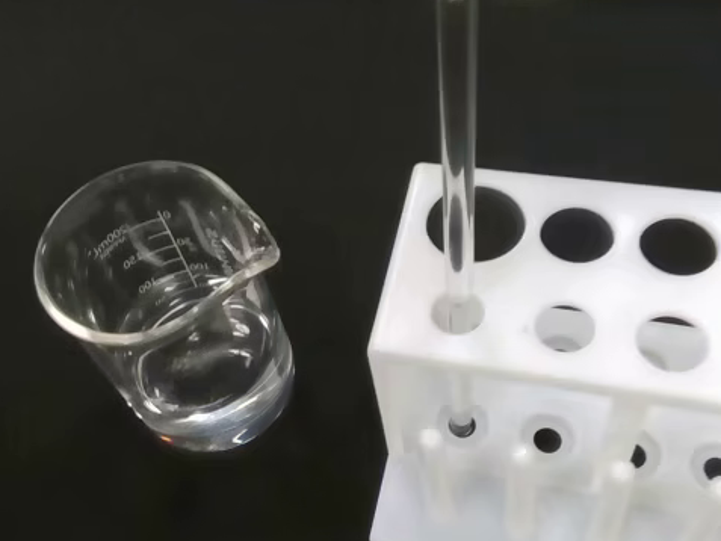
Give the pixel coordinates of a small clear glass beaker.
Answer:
[173,306]

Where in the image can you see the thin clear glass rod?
(457, 124)

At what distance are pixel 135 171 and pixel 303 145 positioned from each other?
137mm

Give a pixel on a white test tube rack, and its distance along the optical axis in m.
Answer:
(634, 404), 0.256 m

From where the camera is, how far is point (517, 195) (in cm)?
29.2

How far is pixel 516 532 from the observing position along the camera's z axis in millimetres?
315

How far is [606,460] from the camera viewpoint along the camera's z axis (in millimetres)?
291

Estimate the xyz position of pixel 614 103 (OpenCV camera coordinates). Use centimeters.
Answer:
(11.4, -7.6, 42.1)

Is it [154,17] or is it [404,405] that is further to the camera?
[154,17]

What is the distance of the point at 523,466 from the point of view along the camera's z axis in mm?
274

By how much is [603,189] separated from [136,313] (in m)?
0.17

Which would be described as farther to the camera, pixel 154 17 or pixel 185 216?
pixel 154 17

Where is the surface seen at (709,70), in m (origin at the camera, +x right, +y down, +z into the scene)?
(0.158, -0.091, 0.426)

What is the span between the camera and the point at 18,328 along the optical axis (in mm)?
388

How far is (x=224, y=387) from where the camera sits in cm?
30.9

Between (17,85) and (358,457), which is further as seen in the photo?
(17,85)

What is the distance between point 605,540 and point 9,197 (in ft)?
0.98

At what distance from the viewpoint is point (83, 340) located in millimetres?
274

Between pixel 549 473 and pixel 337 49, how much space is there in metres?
0.24

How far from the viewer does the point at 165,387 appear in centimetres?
29.6
